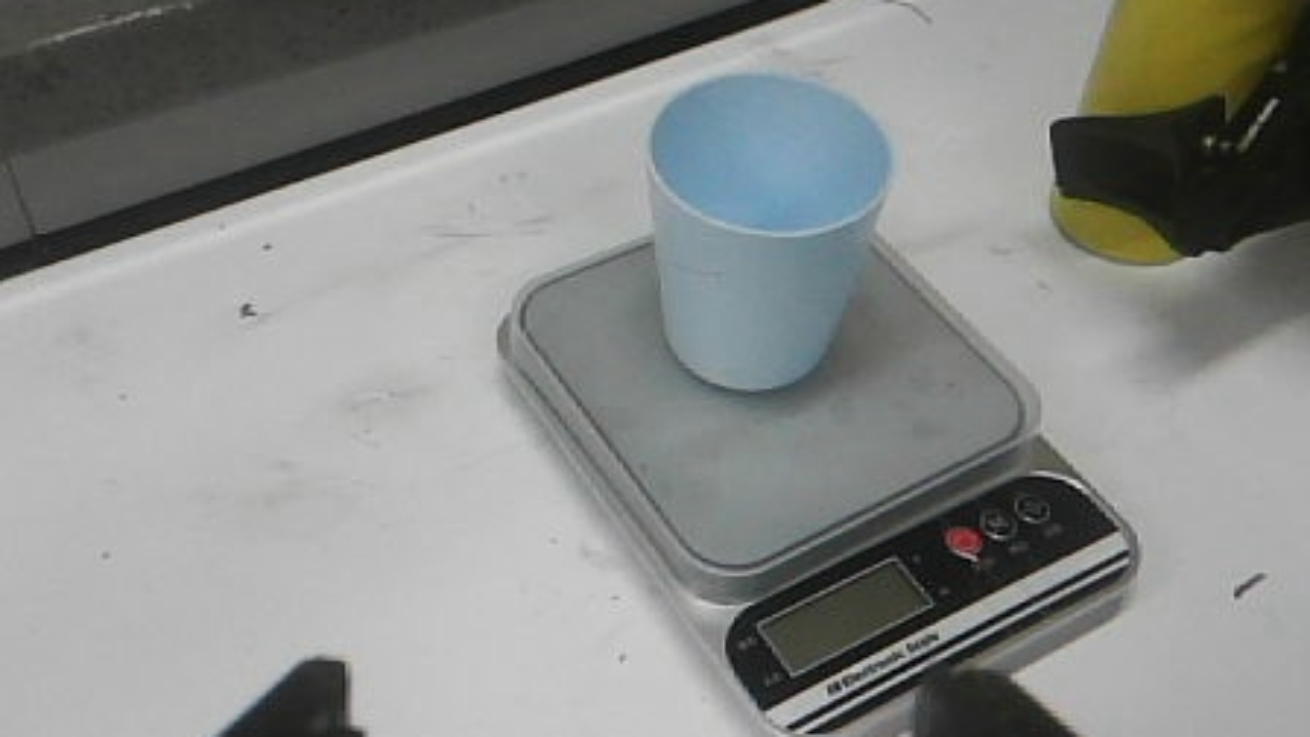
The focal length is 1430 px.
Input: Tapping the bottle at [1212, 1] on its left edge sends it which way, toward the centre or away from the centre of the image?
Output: Away from the centre.
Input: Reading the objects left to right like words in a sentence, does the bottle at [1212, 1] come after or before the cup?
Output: After.
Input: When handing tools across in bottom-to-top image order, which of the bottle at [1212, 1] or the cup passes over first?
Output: The cup.
